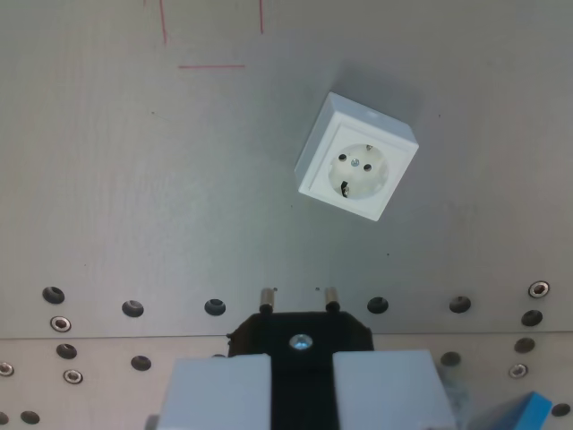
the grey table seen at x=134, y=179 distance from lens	40.9 cm
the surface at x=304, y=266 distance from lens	44.5 cm
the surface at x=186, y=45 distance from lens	36.7 cm
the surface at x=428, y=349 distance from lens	48.5 cm
